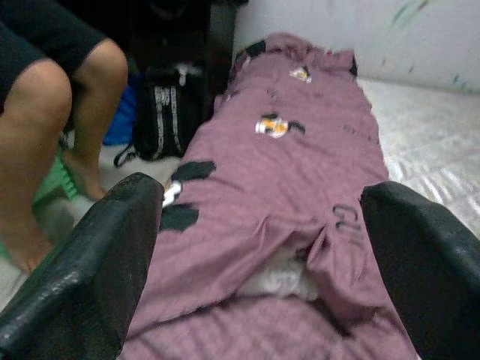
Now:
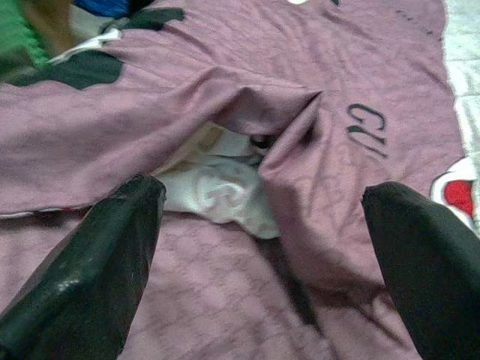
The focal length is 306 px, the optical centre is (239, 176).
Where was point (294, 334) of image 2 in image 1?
[342, 346]
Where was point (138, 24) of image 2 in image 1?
[188, 176]
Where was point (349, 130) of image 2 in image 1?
[337, 226]
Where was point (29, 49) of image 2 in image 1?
[64, 185]
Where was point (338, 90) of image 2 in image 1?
[323, 198]
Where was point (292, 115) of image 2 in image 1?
[315, 237]
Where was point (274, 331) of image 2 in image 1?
[331, 347]
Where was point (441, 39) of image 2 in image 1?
[378, 141]
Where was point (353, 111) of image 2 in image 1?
[336, 212]
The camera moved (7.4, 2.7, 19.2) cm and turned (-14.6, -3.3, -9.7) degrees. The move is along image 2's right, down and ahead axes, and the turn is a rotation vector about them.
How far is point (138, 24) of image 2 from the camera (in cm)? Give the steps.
Match in image 1: (188, 176)
Lens distortion: small
Without the rotation = (188, 176) rotated by (14.6, 3.3, 9.7) degrees = (212, 89)
Shift in x = 212 − 138 = 74 px
Pixels from centre = 212 − 239 = -27 px
Depth = (focal length × move right − pixels from centre × move ahead) ÷ shift = (306 × 7.4 − (-27) × 19.2) ÷ 74 = (2264.4 − (-518.4)) ÷ 74 = 2782.8 ÷ 74 = 37.6 cm
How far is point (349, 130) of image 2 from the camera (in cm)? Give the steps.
Match in image 1: (337, 226)
Lens distortion: small
Without the rotation = (337, 226) rotated by (14.6, 3.3, 9.7) degrees = (352, 165)
Shift in y = 165 − 130 = 35 px
Pixels from centre = 165 − 176 = -11 px
Depth = (focal length × move down − pixels from centre × move ahead) ÷ shift = (306 × 2.7 − (-11) × 19.2) ÷ 35 = (826.2 − (-211.2)) ÷ 35 = 1037.4 ÷ 35 = 29.6 cm
